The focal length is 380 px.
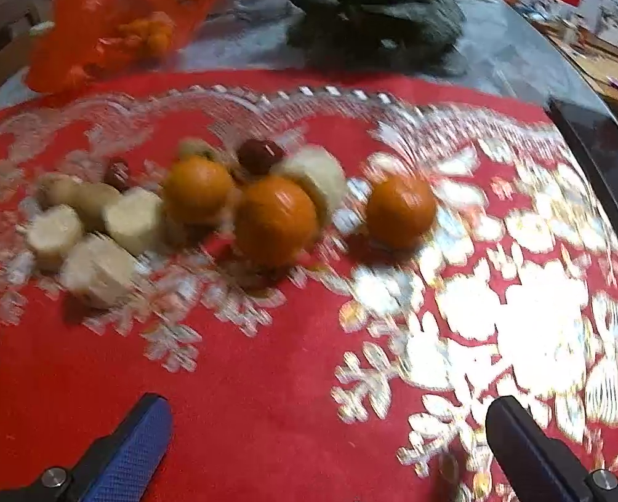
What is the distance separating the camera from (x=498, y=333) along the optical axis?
138mm

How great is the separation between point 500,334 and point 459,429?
0.148 ft

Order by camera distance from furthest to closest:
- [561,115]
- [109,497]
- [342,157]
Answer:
[561,115], [342,157], [109,497]

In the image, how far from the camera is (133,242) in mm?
162

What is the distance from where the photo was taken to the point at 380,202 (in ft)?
0.51

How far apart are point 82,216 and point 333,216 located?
12.7cm

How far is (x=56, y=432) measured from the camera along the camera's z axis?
0.380 ft

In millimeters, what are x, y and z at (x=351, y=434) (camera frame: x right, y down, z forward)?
(14, 62, 117)

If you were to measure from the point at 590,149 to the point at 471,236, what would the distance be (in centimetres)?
14.9

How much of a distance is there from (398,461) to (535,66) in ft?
1.42

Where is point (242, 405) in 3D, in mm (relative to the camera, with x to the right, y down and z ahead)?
(-24, 55, 125)

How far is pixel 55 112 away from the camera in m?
0.29

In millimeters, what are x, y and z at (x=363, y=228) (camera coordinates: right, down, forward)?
(25, -11, 175)

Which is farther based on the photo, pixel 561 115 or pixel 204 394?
pixel 561 115

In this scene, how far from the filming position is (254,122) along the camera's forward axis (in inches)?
9.39

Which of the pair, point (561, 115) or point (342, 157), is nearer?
point (342, 157)

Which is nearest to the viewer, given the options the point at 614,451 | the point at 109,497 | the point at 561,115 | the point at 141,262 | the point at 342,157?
the point at 109,497

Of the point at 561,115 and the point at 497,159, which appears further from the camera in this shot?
the point at 561,115

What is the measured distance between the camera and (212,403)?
4.95 inches

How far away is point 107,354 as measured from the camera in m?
0.14

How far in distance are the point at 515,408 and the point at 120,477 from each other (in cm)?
10.9

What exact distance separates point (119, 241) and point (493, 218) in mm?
185

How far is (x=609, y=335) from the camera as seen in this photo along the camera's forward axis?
13.3 cm
